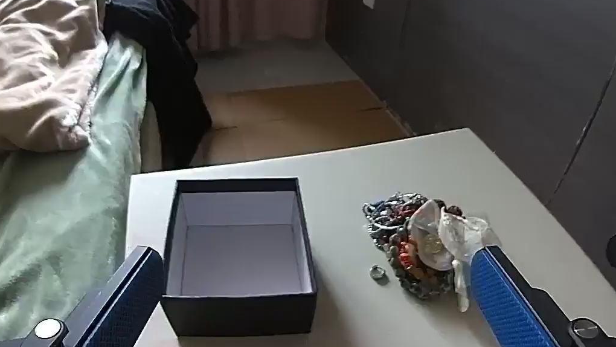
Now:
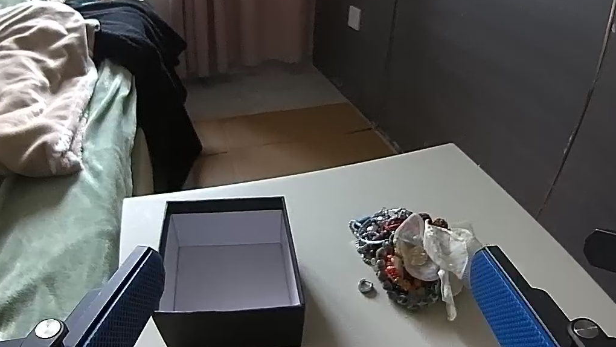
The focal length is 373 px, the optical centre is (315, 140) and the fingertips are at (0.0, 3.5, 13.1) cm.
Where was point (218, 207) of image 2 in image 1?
[229, 186]
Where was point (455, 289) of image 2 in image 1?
[468, 280]
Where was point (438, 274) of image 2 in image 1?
[452, 263]
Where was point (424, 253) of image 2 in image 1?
[438, 241]
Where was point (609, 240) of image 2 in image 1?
out of view
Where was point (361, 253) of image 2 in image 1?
[374, 238]
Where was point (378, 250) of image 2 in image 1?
[392, 236]
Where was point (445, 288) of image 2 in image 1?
[458, 278]
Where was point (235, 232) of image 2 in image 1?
[246, 213]
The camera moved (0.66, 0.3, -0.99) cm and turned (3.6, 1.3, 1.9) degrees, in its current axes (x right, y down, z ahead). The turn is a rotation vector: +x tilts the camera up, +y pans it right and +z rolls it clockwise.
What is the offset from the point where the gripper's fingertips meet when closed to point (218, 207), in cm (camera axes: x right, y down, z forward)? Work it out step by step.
In image 1: (229, 186)
Lens distortion: small
Corrected for the turn = (229, 186) rotated by (-3.6, -1.3, -1.9) degrees = (221, 213)
Parallax in y = 213 - 207 = 6 px, too small to triangulate
Estimated depth ≈ 30.8 cm
Right of the camera ≈ -8.3 cm
Down from the camera ≈ 5.7 cm
From the fingertips = (right, down, depth) - fingertips = (-8.3, 5.7, 30.8) - (0.0, 3.5, 13.1) = (-8.3, 2.2, 17.7) cm
If I closed now, would that point be between the fingertips? no
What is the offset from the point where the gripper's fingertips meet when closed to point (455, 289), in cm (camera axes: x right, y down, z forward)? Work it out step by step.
In image 1: (468, 280)
Lens distortion: too large to triangulate
Estimated depth ≈ 27.6 cm
Right of the camera ≈ 11.7 cm
Down from the camera ≈ 12.3 cm
From the fingertips = (right, down, depth) - fingertips = (11.7, 12.3, 27.6) - (0.0, 3.5, 13.1) = (11.7, 8.8, 14.5) cm
If I closed now, would that point be between the fingertips? no
